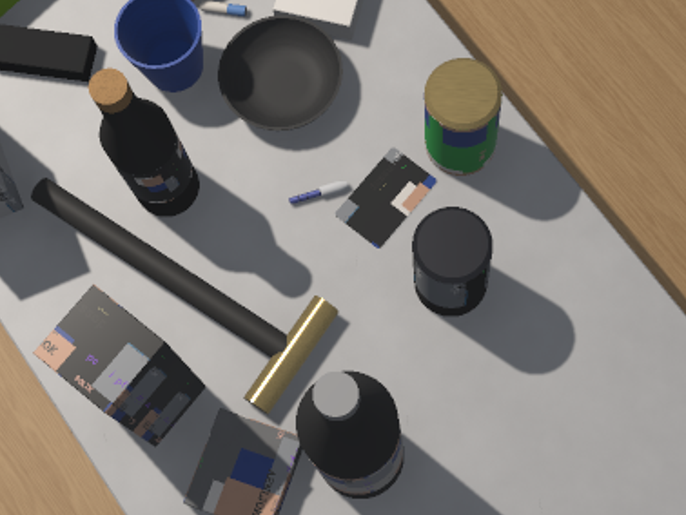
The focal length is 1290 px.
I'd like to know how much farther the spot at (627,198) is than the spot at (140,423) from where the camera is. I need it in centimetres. Approx. 84.7 cm.
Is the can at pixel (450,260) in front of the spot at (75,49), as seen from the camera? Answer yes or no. Yes.
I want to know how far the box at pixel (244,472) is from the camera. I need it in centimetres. Approx. 110.7 cm.
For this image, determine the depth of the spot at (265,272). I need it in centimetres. Approx. 118.3 cm.
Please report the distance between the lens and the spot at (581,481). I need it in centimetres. Approx. 111.1 cm.
